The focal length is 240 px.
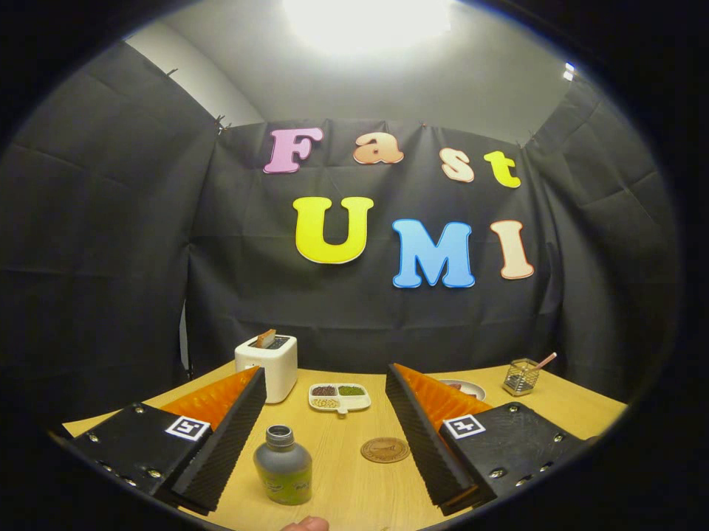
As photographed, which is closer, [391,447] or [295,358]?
[391,447]

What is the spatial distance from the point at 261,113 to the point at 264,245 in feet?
6.866

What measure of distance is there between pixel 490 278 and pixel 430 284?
27.7cm

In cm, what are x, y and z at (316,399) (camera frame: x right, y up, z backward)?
(-8.5, -37.8, -50.6)

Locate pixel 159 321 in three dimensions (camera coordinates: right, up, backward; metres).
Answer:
(-0.705, -0.233, -0.652)

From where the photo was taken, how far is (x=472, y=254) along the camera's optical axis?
0.910 meters

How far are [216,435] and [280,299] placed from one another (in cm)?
82.2

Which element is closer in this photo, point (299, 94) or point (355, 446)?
point (355, 446)

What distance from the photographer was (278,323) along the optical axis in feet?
2.718

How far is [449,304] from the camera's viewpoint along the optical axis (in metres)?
0.861

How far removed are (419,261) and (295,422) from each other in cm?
73.6

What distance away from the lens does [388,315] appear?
849 millimetres

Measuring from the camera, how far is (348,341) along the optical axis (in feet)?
2.696

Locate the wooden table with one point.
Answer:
[357, 487]

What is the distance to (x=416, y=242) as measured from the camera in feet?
3.012

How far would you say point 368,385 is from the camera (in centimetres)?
62.9

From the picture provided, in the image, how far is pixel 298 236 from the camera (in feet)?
2.947
